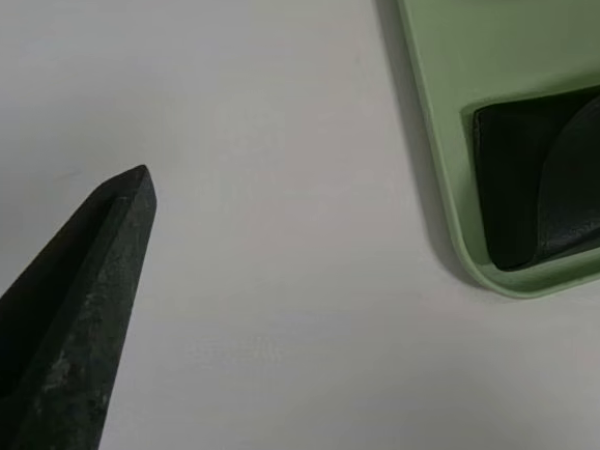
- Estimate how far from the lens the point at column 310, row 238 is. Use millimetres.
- Roughly 285 mm.
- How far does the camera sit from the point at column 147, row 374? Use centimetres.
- About 27.3 cm from the camera.
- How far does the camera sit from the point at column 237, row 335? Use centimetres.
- Somewhere near 28.0 cm.
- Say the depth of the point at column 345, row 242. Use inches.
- 11.3 in, roughly.
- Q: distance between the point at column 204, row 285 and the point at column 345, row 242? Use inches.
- Straight line: 2.4 in.
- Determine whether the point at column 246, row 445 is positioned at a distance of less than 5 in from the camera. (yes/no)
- no
